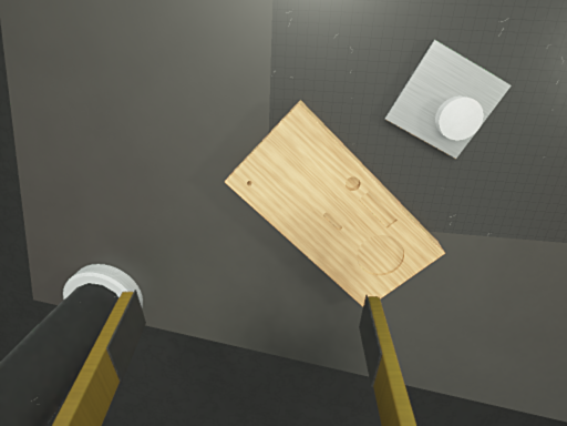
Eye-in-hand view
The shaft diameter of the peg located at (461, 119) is 0.035 meters.
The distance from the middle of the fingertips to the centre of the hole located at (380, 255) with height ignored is 0.133 meters.
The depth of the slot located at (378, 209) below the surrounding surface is 0.003 meters.
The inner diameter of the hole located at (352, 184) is 0.014 meters.
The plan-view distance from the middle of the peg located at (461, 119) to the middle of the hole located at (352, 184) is 0.104 meters.
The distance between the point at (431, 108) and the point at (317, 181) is 0.117 meters.
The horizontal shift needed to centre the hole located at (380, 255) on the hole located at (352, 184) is 0.081 meters.
